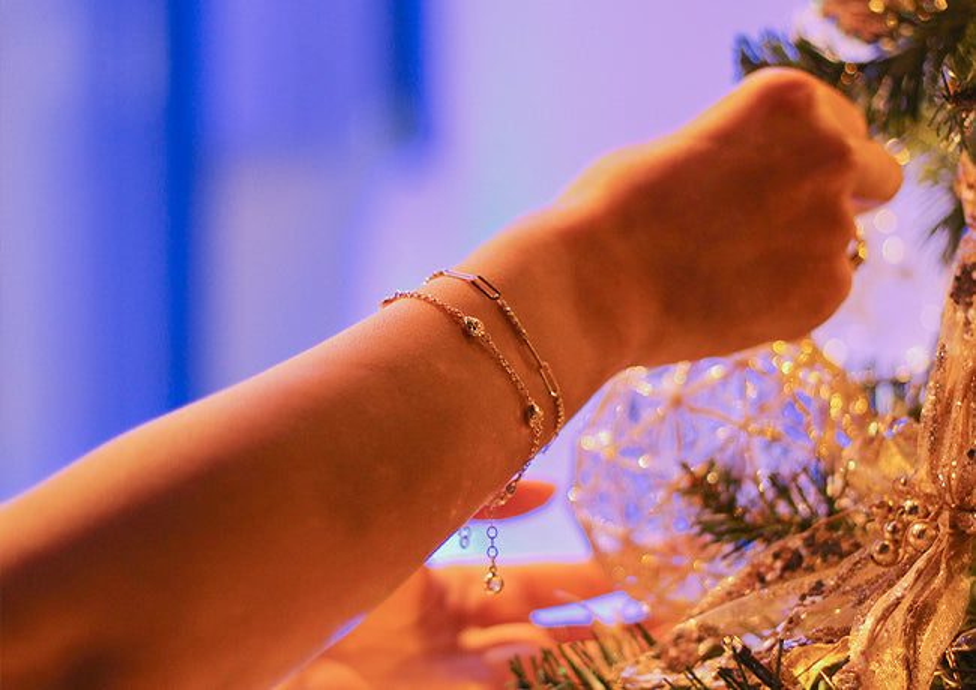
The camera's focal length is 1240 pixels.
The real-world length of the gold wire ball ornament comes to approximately 9.0 cm.
